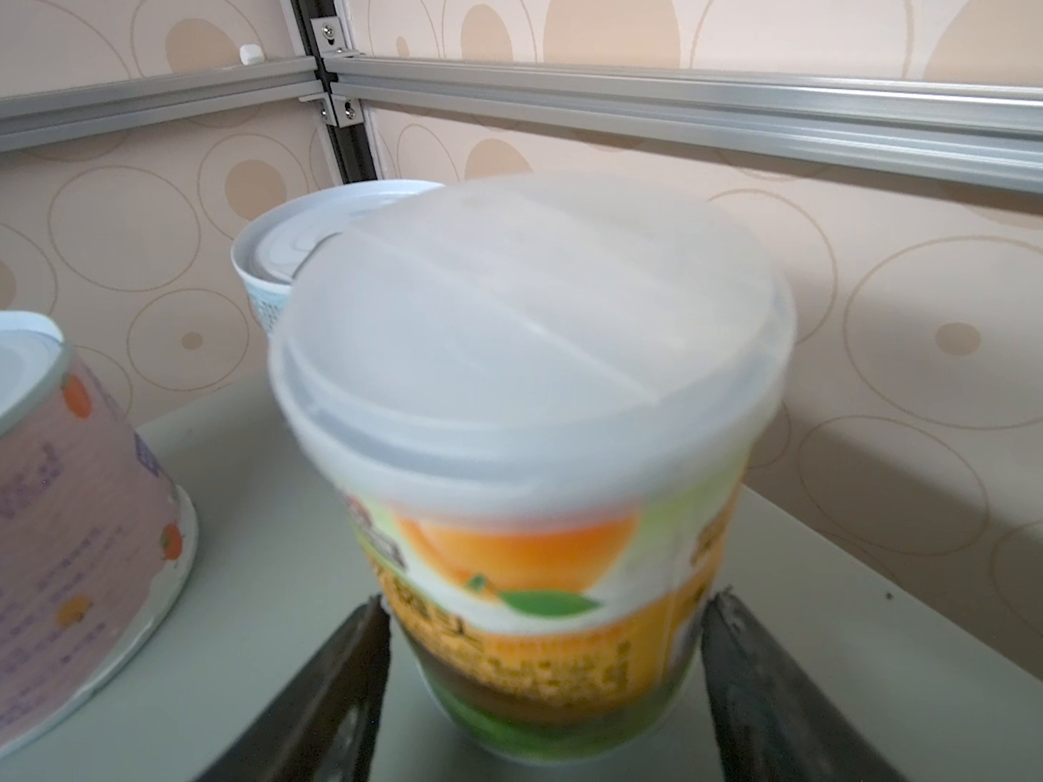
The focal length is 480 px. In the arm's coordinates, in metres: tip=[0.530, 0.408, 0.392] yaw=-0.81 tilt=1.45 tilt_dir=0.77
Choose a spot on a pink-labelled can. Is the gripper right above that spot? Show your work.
Pink-labelled can: at (32, 522)
Spot straight below the gripper: (543, 621)
Error right in the picture ≈ -0.099 m
Error up in the picture ≈ 0.011 m
Picture right, in the arm's axes = (cos(yaw), sin(yaw)) = (cos(-0.81), sin(-0.81)) = (0.689, -0.724)
Picture up, in the arm's axes = (-sin(yaw), cos(yaw)) = (0.724, 0.689)
Move = error right * picture right + error up * picture up = -0.099 * (0.689, -0.724) + 0.011 * (0.724, 0.689) = (-0.060, 0.079) m
New position = tip + move = (0.530, 0.408) + (-0.060, 0.079) = (0.470, 0.487) m
Distance to move = sqrt((-0.060)^2 + 0.079^2) = 0.099 m
Lined up (within 0.02 m)? 0.099 >= 0.02, so no
